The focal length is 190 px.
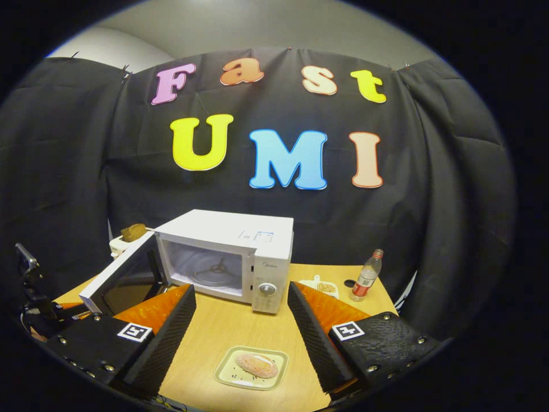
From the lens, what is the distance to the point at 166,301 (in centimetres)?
9.4

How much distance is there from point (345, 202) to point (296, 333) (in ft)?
2.014

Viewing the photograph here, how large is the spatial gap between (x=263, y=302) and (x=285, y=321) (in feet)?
0.332

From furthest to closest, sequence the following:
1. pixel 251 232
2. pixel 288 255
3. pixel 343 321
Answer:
pixel 251 232
pixel 288 255
pixel 343 321

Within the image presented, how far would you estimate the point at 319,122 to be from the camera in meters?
0.731

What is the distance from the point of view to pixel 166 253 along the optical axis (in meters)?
0.483

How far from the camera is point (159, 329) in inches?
2.39

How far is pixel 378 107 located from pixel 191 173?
1023mm

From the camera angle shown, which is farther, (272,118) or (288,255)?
(272,118)

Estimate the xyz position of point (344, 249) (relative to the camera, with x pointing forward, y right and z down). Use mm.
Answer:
(803, 340, 229)

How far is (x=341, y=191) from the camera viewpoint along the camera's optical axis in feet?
2.527

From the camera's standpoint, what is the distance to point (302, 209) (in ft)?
2.611

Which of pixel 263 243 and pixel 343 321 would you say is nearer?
pixel 343 321

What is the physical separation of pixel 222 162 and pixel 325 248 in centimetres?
64.9

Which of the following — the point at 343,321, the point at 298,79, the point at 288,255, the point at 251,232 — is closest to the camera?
the point at 343,321

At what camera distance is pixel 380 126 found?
0.706m

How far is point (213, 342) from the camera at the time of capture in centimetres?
31.7

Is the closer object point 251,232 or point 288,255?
point 288,255

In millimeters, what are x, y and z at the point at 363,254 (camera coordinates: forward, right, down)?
(796, 450, 259)

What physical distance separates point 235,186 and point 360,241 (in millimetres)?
652

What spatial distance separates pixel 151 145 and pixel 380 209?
118.6cm

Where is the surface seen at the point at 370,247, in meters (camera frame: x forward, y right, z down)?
(0.786, 0.480, 0.220)

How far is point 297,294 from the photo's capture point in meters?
0.123
